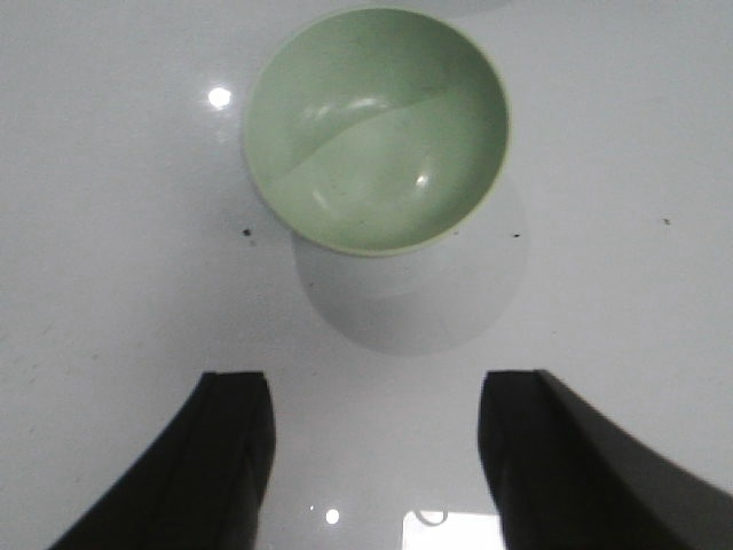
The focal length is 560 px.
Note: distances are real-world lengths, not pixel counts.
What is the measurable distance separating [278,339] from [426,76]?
0.563 feet

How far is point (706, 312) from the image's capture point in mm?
320

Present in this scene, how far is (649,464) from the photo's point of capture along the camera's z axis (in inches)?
3.08

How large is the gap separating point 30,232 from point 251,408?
0.965ft

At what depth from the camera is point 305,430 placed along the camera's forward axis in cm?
30.4

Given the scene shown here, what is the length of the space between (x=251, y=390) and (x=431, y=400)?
0.722ft

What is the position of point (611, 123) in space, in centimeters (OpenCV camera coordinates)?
(15.2, -8.5, 34.9)

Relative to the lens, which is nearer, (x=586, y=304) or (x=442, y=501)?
(x=442, y=501)

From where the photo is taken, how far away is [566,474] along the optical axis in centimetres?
8.3

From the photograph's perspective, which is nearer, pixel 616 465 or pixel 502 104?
pixel 616 465

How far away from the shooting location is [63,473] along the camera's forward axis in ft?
0.979

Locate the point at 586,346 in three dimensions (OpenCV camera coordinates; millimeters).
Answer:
(124, 47, 315)

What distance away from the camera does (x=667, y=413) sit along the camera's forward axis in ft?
1.004

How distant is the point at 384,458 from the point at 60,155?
260 mm

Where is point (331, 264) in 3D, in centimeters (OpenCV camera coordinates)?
(-1.8, 0.1, 32.6)

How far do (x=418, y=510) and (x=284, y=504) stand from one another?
0.228ft

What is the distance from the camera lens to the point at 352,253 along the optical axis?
0.867 ft

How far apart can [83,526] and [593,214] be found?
1.044 ft

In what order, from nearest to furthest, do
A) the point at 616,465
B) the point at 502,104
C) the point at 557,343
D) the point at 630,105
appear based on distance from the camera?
1. the point at 616,465
2. the point at 502,104
3. the point at 557,343
4. the point at 630,105

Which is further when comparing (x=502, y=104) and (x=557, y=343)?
(x=557, y=343)

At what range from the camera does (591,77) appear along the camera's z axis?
357 millimetres

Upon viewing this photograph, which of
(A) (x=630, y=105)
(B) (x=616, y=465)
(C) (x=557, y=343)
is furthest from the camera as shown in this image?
(A) (x=630, y=105)

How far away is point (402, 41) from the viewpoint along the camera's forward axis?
1.033ft
